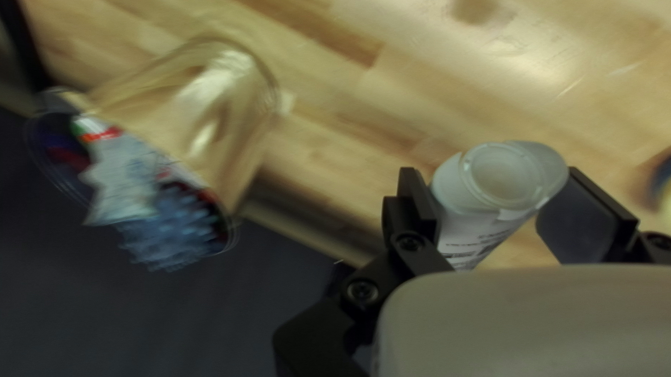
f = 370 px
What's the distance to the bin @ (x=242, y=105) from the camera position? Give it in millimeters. 337 millimeters
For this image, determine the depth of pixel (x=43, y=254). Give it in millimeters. 524 millimeters
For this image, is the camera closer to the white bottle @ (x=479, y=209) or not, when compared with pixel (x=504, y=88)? Yes
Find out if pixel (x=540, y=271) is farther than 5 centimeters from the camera Yes
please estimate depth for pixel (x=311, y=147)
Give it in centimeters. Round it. 46 centimeters
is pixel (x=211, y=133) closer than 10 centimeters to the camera No
